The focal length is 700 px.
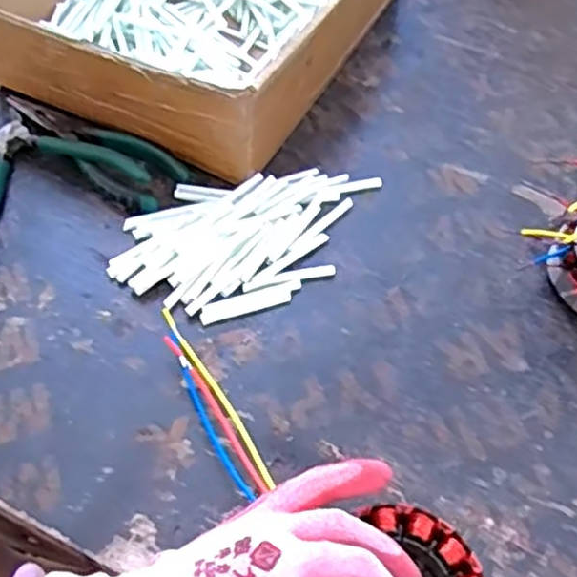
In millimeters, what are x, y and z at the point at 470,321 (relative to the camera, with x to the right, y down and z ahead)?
(118, 21, 454)

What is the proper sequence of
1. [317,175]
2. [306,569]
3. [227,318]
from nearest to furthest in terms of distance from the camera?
[306,569]
[227,318]
[317,175]

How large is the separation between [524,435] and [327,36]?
308 millimetres

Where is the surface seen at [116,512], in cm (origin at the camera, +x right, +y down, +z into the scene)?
(-9.1, 11.9, 37.9)

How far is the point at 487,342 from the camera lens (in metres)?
0.446

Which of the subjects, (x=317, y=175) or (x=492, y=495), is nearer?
(x=492, y=495)

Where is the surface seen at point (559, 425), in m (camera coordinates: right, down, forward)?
(0.161, 0.081, 0.417)

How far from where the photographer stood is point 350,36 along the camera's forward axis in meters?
0.565

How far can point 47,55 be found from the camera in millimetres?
565

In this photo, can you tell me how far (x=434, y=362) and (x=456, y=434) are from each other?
0.153ft

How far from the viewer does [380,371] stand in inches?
16.98

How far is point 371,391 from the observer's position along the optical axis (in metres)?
0.424

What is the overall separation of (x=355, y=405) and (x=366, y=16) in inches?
13.44

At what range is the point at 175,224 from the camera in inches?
18.42

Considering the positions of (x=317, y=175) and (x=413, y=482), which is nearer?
(x=413, y=482)

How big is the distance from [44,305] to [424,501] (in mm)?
260

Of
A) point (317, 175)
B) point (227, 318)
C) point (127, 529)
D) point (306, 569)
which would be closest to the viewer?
point (306, 569)

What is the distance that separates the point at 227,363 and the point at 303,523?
0.131m

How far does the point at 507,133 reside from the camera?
56.4 centimetres

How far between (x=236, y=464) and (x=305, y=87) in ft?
0.929

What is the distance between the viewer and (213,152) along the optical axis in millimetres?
492

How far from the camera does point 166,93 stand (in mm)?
453

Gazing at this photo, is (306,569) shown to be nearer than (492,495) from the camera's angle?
Yes
